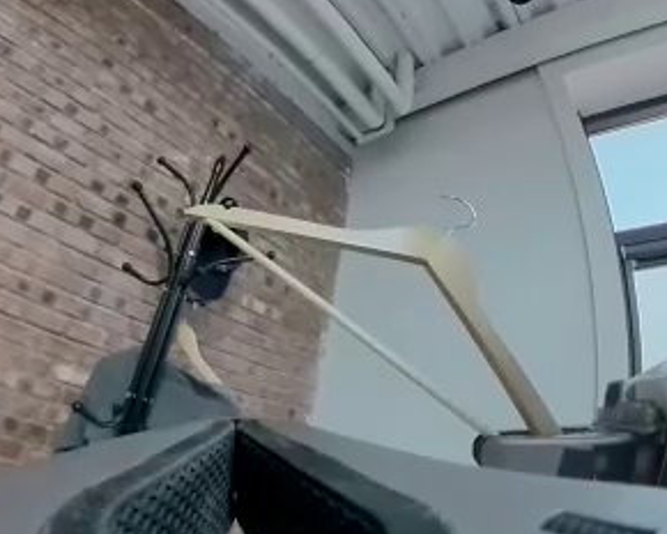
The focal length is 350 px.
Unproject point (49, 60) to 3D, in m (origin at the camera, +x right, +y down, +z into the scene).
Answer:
(-0.806, -0.630, 0.700)

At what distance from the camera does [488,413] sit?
46.68 inches

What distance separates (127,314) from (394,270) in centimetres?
112.7

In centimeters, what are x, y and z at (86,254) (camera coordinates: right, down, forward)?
(-66.8, -3.0, 78.6)

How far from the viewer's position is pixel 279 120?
152.8 cm

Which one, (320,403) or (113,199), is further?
(320,403)

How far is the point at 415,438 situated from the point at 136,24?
1848 mm

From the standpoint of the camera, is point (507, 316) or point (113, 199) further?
point (507, 316)

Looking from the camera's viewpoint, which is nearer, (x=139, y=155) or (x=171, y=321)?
(x=171, y=321)

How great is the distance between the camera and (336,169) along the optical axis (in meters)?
1.86

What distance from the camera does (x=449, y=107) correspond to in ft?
5.82

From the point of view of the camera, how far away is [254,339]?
1.26m

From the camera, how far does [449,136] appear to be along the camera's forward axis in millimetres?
1709

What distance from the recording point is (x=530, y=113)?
1510 mm

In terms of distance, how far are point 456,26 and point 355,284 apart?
137.8 cm

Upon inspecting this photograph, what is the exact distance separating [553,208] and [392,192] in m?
0.74

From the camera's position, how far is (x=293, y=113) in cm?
161.9
